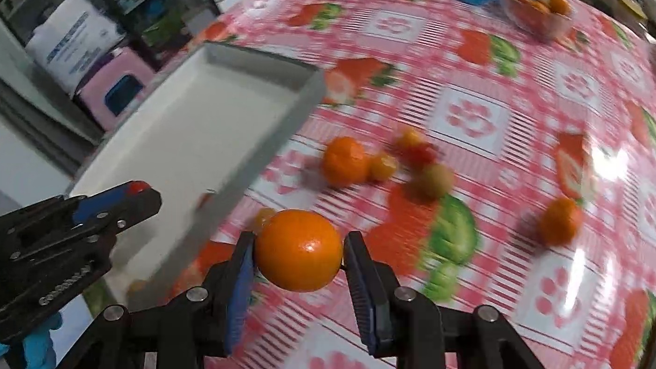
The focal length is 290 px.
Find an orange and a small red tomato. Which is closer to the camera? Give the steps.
Orange: at (297, 248), depth ~ 9.9 cm
Small red tomato: at (421, 155), depth ~ 20.9 cm
Comparison: 9.9 < 20.9
Closer to the camera: orange
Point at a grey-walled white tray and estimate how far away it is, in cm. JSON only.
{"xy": [214, 124], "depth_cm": 31.4}
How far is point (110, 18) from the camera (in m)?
0.867
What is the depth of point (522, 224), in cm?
16.8
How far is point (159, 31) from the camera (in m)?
1.263
